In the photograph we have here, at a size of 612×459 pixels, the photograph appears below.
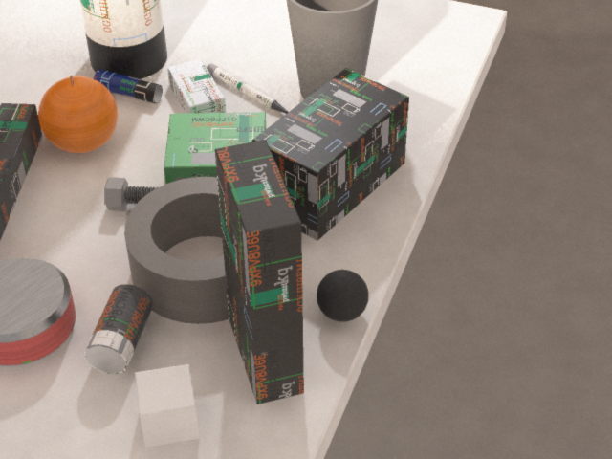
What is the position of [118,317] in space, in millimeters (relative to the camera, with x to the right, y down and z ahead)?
(-137, 65, 816)

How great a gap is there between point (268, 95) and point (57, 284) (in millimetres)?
318

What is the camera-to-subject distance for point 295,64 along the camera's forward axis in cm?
109.7

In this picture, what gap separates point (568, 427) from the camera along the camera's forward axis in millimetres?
1799

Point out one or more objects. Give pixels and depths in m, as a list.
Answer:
- pen [245, 88]: 1.055 m

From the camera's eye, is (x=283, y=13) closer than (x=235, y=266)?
No

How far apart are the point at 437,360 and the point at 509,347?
0.129 meters

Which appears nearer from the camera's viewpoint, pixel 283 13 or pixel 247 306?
pixel 247 306

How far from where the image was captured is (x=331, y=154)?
88.2 centimetres

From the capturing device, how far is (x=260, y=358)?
30.06 inches

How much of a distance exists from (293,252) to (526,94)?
182.8 centimetres

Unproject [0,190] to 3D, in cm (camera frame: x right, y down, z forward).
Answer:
(-25.0, -3.2, 91.4)

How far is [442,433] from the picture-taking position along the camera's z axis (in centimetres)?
179.3

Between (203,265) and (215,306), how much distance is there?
34 millimetres

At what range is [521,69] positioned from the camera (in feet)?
8.212

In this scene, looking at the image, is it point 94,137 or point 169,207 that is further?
point 94,137

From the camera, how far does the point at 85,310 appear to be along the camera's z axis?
0.865 meters

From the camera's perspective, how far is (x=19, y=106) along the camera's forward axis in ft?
3.250
